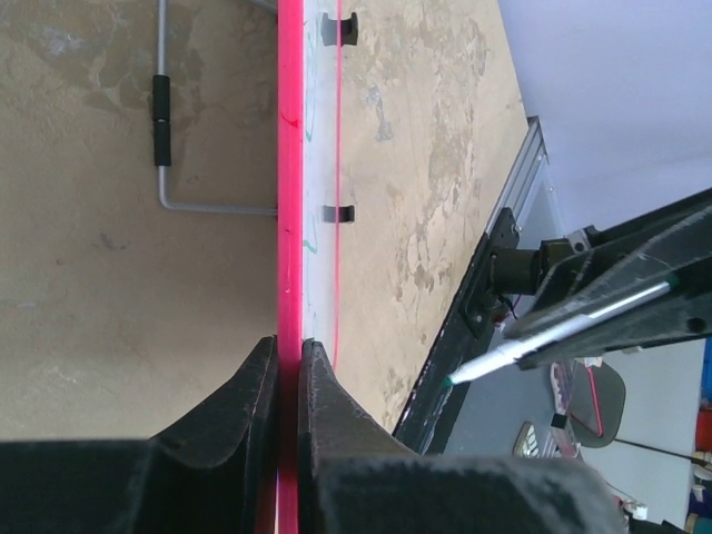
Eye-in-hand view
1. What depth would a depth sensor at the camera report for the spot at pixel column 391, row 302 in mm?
512 mm
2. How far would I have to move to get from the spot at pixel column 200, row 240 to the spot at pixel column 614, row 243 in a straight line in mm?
250 mm
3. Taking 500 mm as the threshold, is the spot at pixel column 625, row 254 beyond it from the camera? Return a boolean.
false
